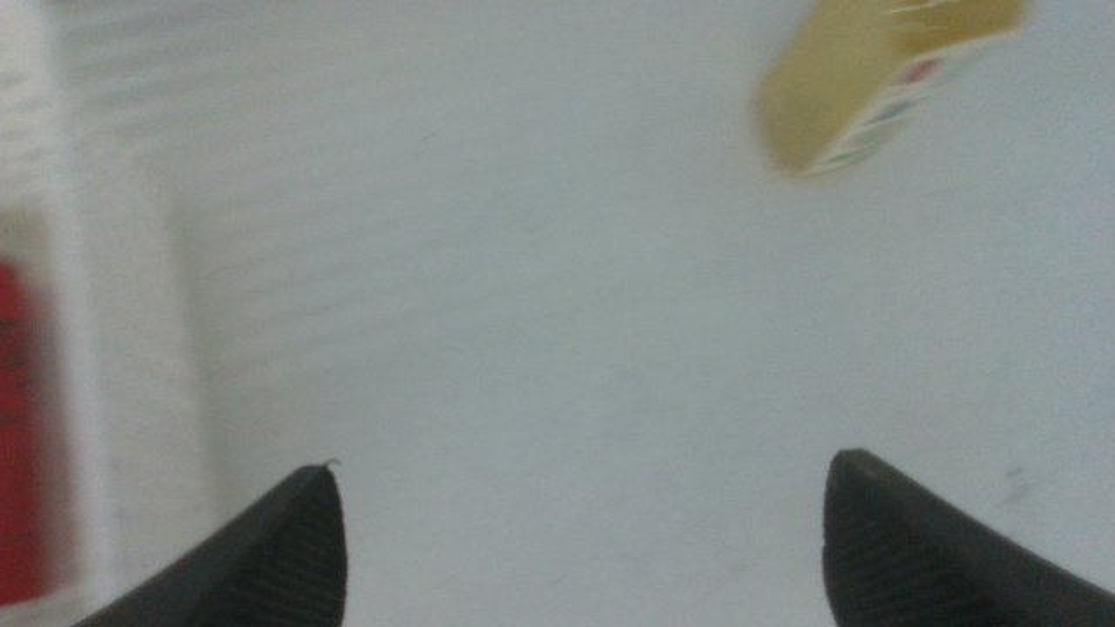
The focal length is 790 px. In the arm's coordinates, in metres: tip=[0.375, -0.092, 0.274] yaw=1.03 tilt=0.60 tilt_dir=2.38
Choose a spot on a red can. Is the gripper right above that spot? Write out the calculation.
Red can: at (18, 418)
Where the gripper would land: (496, 499)
Error right in the picture ≈ -0.184 m
Error up in the picture ≈ 0.036 m
Picture right, in the arm's axes = (cos(yaw), sin(yaw)) = (cos(1.03), sin(1.03)) = (0.515, 0.857)
Picture up, in the arm's axes = (-sin(yaw), cos(yaw)) = (-0.857, 0.515)
Move = error right × picture right + error up × picture up = -0.184 × (0.515, 0.857) + 0.036 × (-0.857, 0.515) = (-0.126, -0.139) m
New position = tip + move = (0.375, -0.092) + (-0.126, -0.139) = (0.249, -0.231) m
Distance to move = √((-0.126)² + (-0.139)²) = 0.188 m
Lined up (within 0.02 m)? 0.188 ≥ 0.02, so no
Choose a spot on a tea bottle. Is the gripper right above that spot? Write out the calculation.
Tea bottle: at (871, 87)
Where the gripper would land: (496, 499)
Error right in the picture ≈ 0.153 m
Error up in the picture ≈ 0.164 m
Picture right, in the arm's axes = (cos(yaw), sin(yaw)) = (cos(1.03), sin(1.03)) = (0.515, 0.857)
Picture up, in the arm's axes = (-sin(yaw), cos(yaw)) = (-0.857, 0.515)
Move = error right × picture right + error up × picture up = 0.153 × (0.515, 0.857) + 0.164 × (-0.857, 0.515) = (-0.062, 0.216) m
New position = tip + move = (0.375, -0.092) + (-0.062, 0.216) = (0.313, 0.124) m
Distance to move = √((-0.062)² + 0.216²) = 0.225 m
Lined up (within 0.02 m)? 0.225 ≥ 0.02, so no
